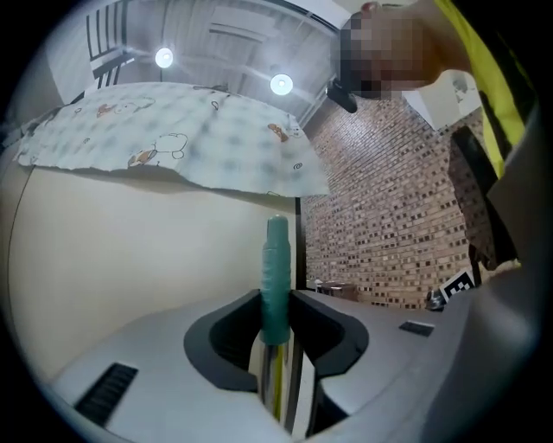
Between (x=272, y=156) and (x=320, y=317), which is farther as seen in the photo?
(x=272, y=156)

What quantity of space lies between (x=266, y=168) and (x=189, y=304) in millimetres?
272

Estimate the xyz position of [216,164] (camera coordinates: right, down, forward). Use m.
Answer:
(-0.115, -0.109, 0.223)

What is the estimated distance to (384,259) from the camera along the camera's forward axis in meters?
1.261

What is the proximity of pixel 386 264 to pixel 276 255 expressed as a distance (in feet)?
5.804

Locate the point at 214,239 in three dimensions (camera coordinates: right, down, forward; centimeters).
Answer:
(-9.9, 2.7, 19.4)

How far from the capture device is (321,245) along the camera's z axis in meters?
2.300

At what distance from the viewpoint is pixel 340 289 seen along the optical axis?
1.320 meters

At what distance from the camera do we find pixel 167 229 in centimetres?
16.6

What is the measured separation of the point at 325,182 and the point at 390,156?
74.74 inches

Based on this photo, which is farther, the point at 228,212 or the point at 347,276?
the point at 347,276

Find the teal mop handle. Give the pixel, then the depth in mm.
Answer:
(275, 272), 94 mm

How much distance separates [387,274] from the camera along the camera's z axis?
118.6cm

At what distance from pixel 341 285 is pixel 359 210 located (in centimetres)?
108.1

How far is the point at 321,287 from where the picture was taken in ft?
4.817

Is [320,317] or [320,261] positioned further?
[320,261]

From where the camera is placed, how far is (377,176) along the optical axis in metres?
1.491

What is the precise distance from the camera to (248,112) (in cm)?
31.9
